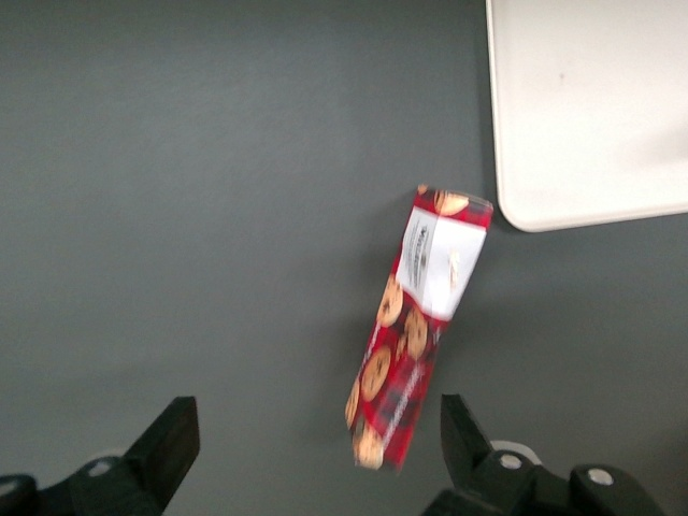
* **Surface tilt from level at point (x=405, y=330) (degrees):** 77°
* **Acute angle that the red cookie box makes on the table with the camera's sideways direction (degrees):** 73°
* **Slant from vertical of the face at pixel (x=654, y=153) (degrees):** 89°
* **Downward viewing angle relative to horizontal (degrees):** 80°
